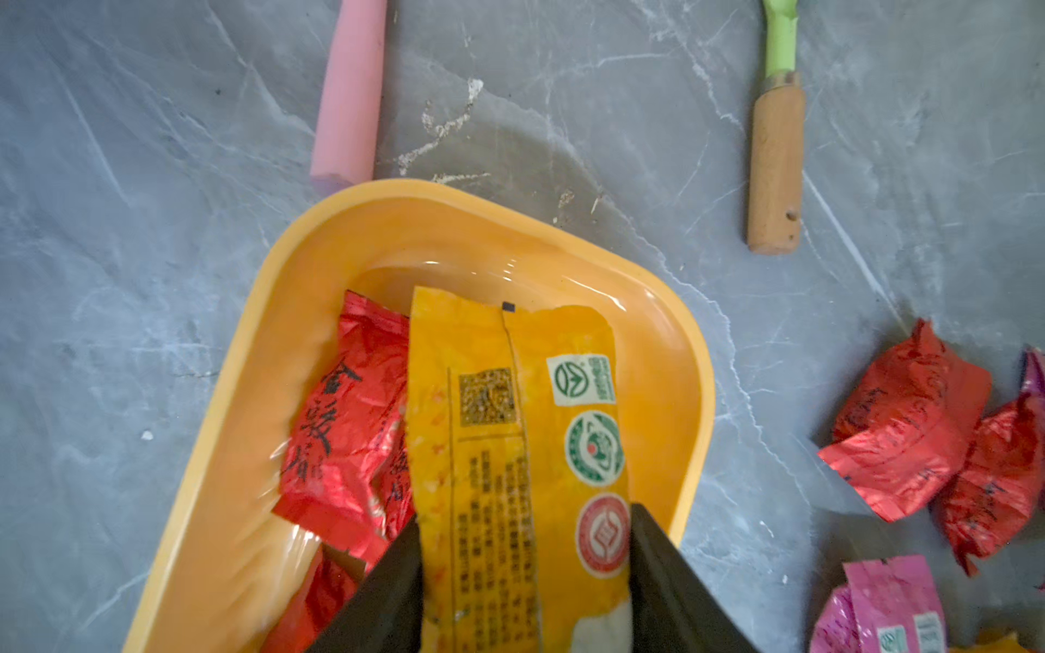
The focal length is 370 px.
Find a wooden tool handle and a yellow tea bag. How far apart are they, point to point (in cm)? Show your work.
Wooden tool handle: at (774, 189), depth: about 18.9 cm
Yellow tea bag: at (513, 433), depth: about 7.7 cm
Difference across the image: about 15.7 cm
Depth difference = 18.9 - 7.7 = 11.2 cm
Distance = sqrt(difference across the image^2 + depth difference^2) = sqrt(15.7^2 + 11.2^2) = 19.3 cm
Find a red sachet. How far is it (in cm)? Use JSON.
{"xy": [905, 423], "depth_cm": 19.1}
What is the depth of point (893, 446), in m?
0.194
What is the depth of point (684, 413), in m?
0.143
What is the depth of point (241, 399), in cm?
11.9
